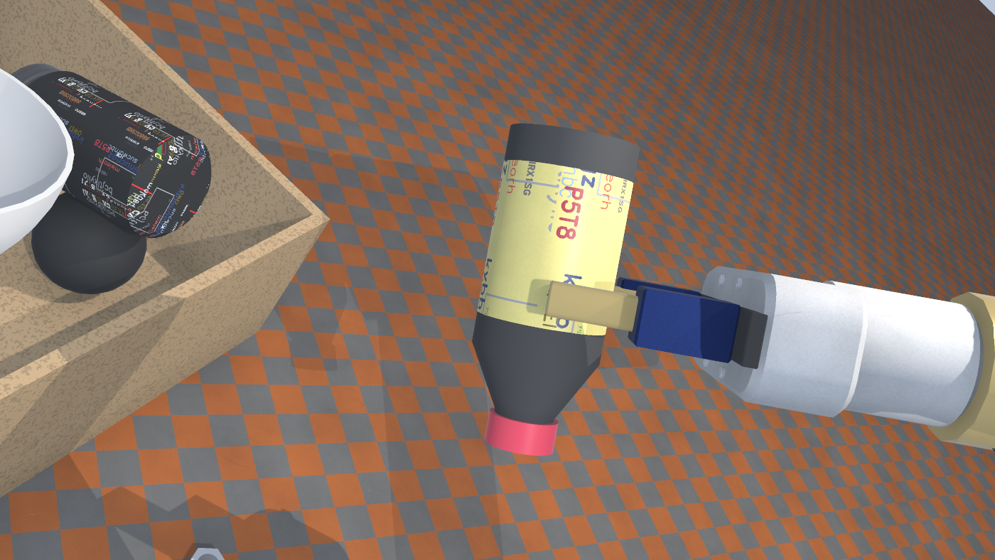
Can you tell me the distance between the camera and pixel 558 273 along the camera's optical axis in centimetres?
36.9

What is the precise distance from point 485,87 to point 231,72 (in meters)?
0.34

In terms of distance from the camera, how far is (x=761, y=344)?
32.8 cm

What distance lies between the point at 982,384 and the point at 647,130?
0.94 metres

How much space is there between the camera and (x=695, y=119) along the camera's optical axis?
1403 mm

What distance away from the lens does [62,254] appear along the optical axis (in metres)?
0.56

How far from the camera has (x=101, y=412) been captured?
0.52 metres

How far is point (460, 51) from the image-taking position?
112.2 centimetres

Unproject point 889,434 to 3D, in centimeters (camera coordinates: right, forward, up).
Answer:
(45.7, 108.5, -18.0)

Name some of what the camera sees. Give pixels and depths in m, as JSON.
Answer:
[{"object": "bottle", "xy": [534, 249], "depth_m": 0.370}]

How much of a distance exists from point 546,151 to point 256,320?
333 mm

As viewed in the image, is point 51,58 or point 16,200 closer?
point 16,200

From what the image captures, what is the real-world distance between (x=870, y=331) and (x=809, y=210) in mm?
1105

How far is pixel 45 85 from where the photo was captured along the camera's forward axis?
0.54m

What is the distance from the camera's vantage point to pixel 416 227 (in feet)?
2.77

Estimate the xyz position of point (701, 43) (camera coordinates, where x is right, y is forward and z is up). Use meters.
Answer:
(0.365, 1.662, 0.422)

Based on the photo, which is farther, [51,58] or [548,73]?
[548,73]

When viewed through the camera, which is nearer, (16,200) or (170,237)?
(16,200)
